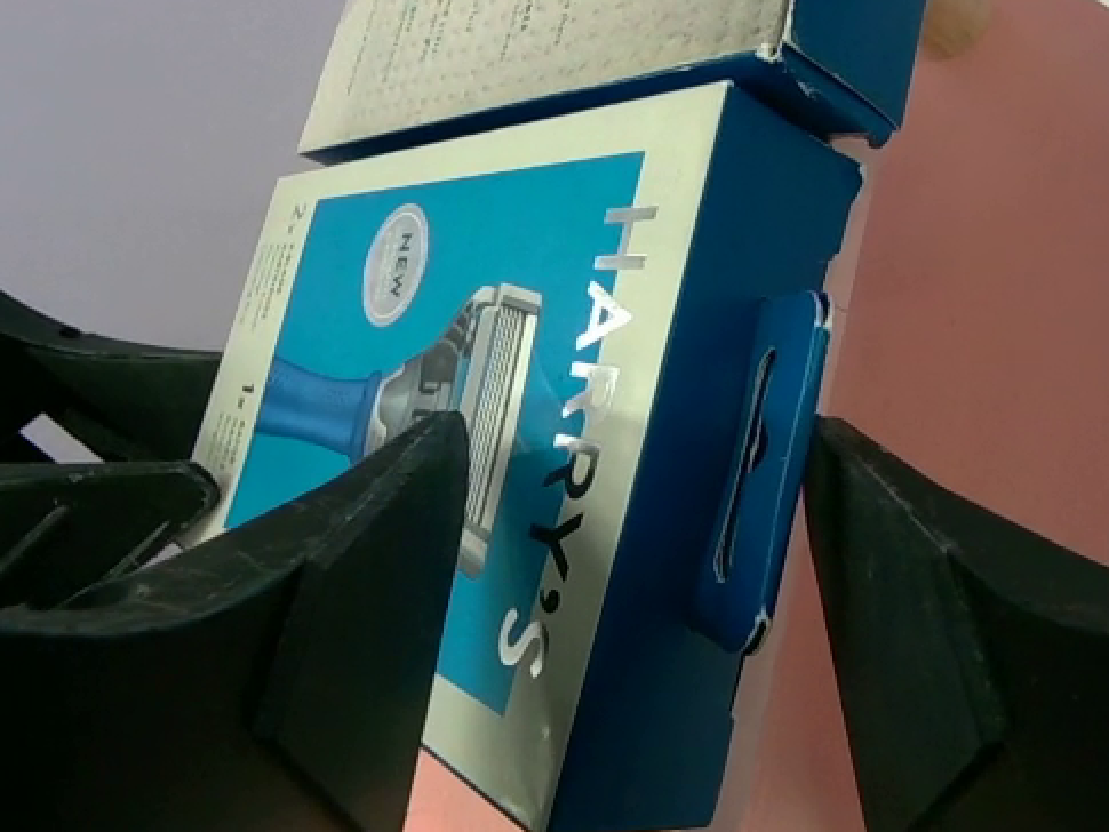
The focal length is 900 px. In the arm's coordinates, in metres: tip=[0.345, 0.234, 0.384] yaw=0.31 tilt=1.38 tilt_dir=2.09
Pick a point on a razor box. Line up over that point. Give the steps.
Razor box: at (591, 284)
Spot straight below the gripper: (617, 418)
Offset right in the image ≈ 0.006 m (as if seen from straight overhead; perspective puts the point's pixel left of the landing spot)
Offset up in the image ≈ 0.018 m
Image right, in the arm's axes = (cos(yaw), sin(yaw)) = (cos(0.31), sin(0.31)) = (0.952, 0.305)
Image up, in the arm's axes = (-sin(yaw), cos(yaw)) = (-0.305, 0.952)
Move = offset right · image right + offset up · image up = 0.006 · (0.952, 0.305) + 0.018 · (-0.305, 0.952) = (0.000, 0.019) m
New position = tip + move = (0.345, 0.234) + (0.000, 0.019) = (0.345, 0.253) m
Distance to move = √(0.000² + 0.019²) = 0.019 m
Lined up already (within 0.02 m)? 0.019 < 0.02, so yes
